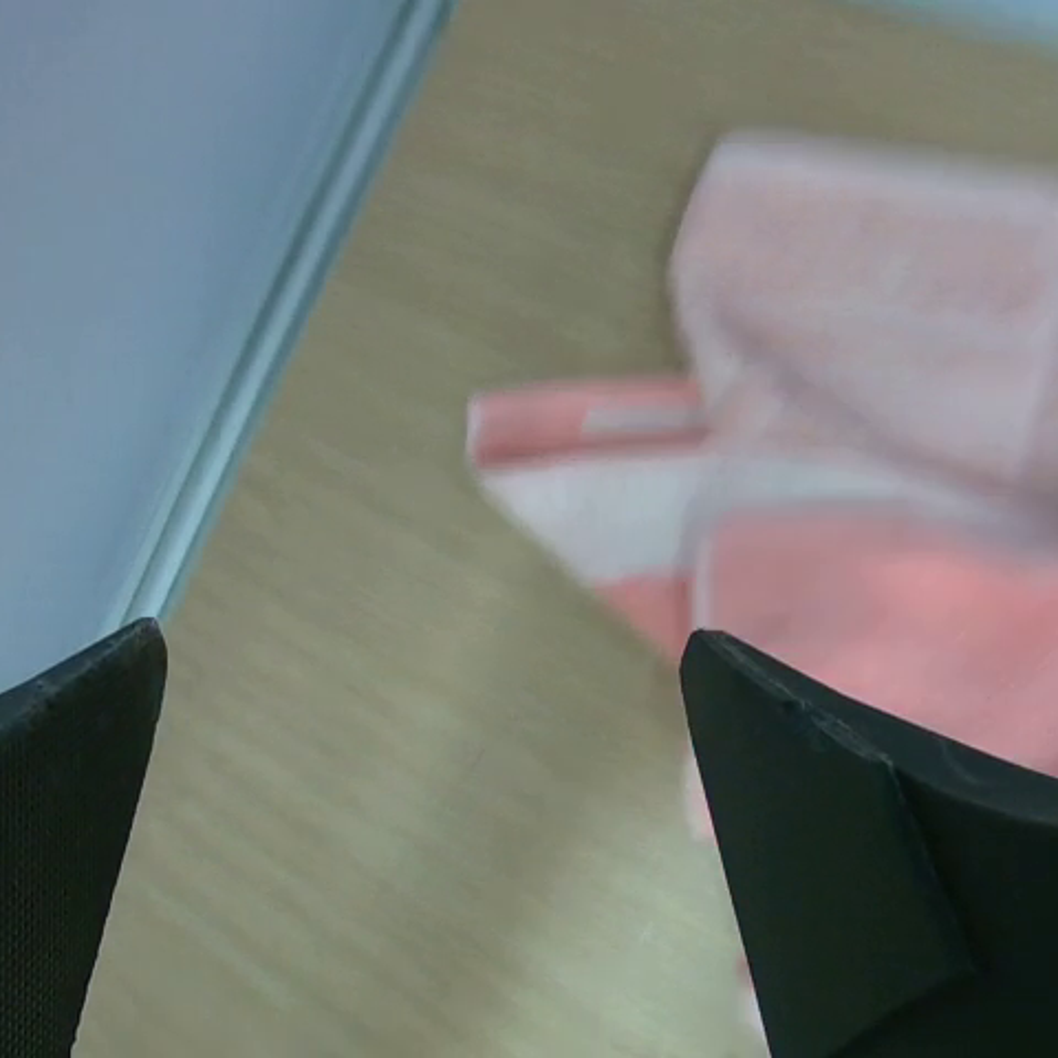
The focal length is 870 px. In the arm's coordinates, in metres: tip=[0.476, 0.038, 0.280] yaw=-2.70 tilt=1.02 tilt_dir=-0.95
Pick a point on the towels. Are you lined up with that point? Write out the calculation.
Towels: pixel (891, 417)
Where the gripper would land if it went straight down: (593, 634)
Error right in the image ≈ 0.129 m
Error up in the image ≈ 0.090 m
Image right, in the arm's axes = (cos(yaw), sin(yaw)) = (cos(-2.70), sin(-2.70)) = (-0.904, -0.427)
Image up, in the arm's axes = (-sin(yaw), cos(yaw)) = (0.427, -0.904)
Move = error right · image right + error up · image up = 0.129 · (-0.904, -0.427) + 0.090 · (0.427, -0.904) = (-0.078, -0.136) m
Goal = tip + move = (0.476, 0.038) + (-0.078, -0.136) = (0.398, -0.098) m
Length of the move = √((-0.078)² + (-0.136)²) = 0.157 m
Lined up (within 0.02 m)? 0.157 ≥ 0.02, so no
